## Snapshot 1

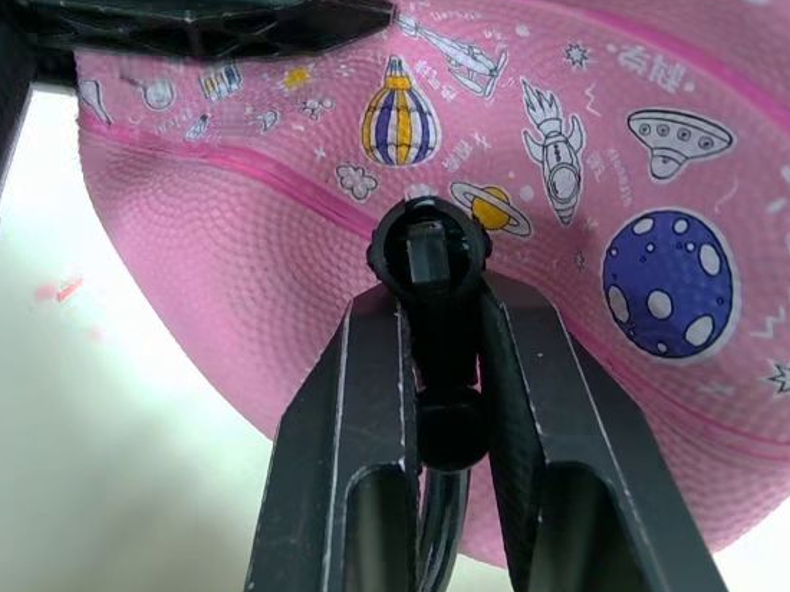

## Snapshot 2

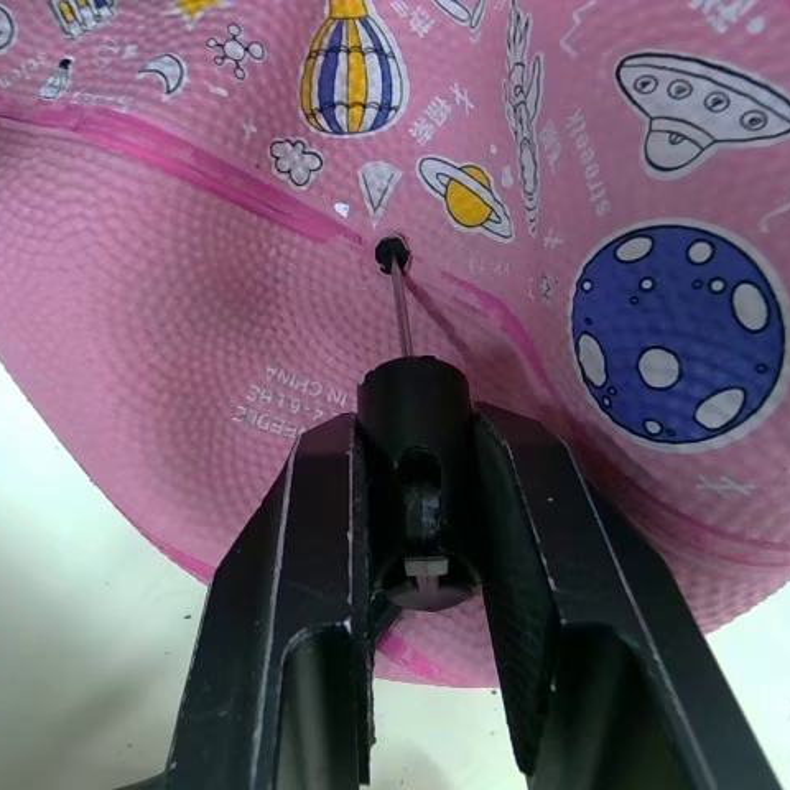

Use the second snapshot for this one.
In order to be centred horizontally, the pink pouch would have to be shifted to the right.
